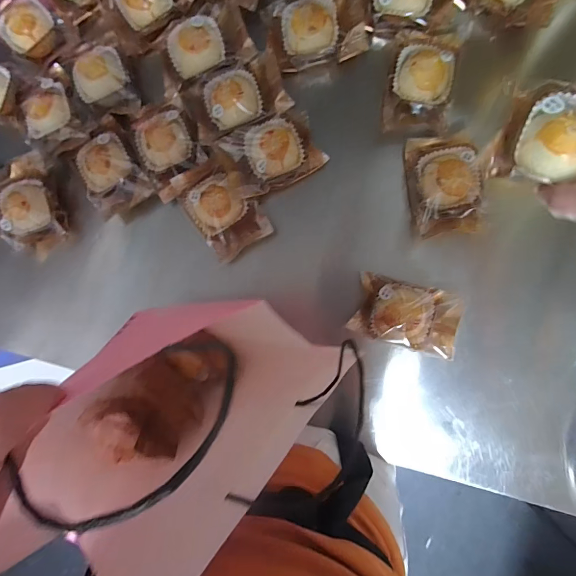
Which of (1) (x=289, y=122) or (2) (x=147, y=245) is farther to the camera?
(2) (x=147, y=245)

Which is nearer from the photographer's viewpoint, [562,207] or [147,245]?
[562,207]

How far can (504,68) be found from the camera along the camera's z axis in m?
0.525

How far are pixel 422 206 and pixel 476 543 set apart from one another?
1440 mm

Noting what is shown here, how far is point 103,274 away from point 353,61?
974 mm

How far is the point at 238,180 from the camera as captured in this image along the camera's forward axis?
0.434m

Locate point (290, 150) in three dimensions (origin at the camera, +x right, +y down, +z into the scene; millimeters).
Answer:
(3, -163, 426)

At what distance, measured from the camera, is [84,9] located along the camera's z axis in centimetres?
47.8

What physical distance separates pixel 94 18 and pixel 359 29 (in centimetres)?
36.1

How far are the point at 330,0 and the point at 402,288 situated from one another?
352 millimetres

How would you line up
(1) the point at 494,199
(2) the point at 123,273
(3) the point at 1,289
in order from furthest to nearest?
(2) the point at 123,273 → (3) the point at 1,289 → (1) the point at 494,199

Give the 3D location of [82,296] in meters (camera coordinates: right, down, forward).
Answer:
(-0.624, 0.024, 1.097)

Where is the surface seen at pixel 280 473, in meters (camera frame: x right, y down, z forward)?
(-0.007, 0.161, 0.316)

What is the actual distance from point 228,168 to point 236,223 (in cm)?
6.7

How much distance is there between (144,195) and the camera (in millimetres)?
462

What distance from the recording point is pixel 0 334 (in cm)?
93.1

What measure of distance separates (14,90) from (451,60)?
555 mm

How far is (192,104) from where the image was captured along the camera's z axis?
0.460 m

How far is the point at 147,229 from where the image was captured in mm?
1206

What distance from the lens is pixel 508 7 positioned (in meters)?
0.413

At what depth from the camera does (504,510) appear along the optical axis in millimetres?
1271

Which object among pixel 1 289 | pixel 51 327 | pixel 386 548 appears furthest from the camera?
pixel 51 327

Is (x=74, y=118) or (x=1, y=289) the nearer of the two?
(x=74, y=118)
